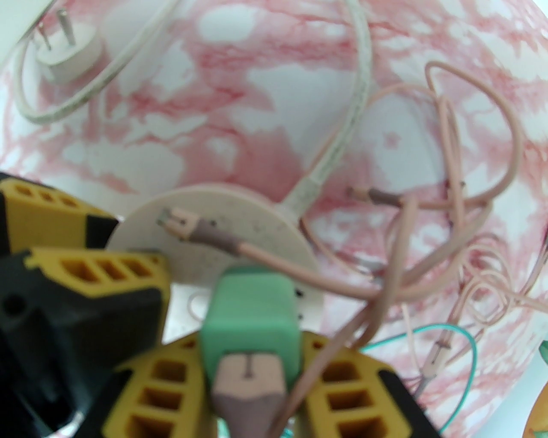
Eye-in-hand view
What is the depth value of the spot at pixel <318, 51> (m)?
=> ~0.125 metres
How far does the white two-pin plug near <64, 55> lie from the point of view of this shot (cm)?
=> ~9.7 centimetres
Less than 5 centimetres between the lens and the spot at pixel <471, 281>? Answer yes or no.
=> no
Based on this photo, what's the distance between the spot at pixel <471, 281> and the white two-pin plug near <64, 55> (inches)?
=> ~10.3 inches
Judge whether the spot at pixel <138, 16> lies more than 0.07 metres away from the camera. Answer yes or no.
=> yes
